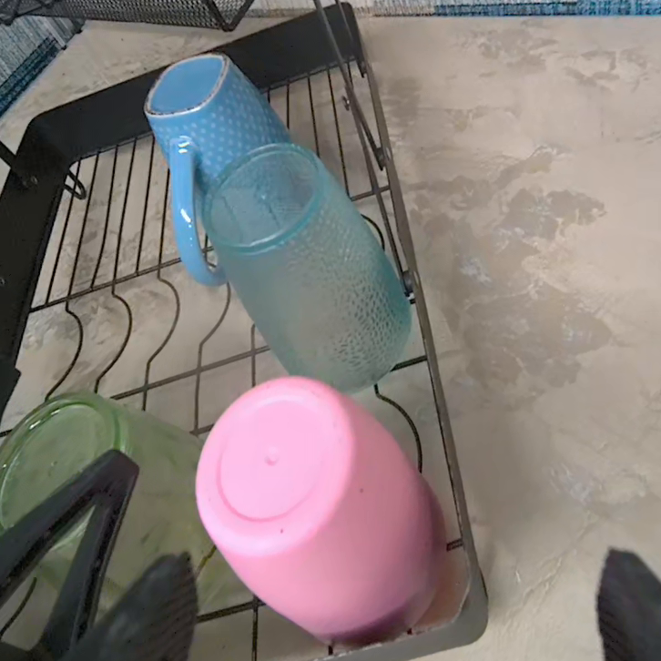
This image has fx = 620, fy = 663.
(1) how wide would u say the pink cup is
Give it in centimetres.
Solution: approx. 7 cm
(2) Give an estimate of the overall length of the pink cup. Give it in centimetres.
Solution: approx. 11 cm
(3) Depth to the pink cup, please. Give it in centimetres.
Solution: approx. 20 cm
